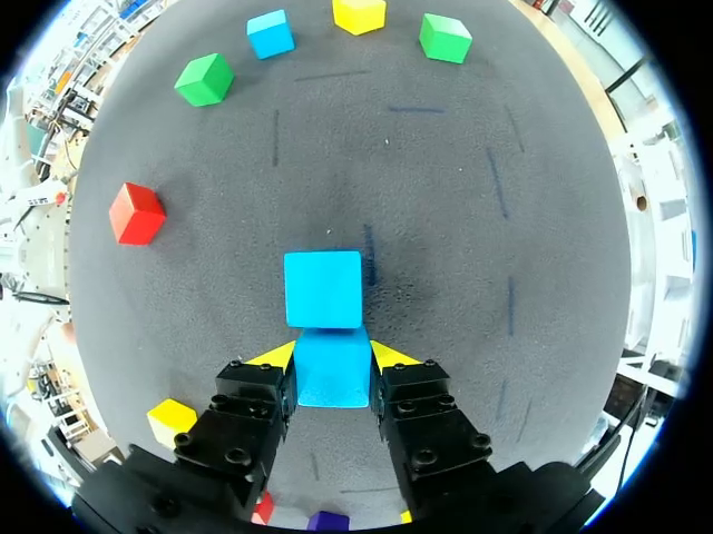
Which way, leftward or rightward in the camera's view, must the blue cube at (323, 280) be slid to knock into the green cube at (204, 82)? Leftward.
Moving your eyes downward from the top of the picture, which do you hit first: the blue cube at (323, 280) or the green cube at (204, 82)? The green cube.
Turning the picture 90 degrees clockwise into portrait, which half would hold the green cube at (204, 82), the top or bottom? Top.
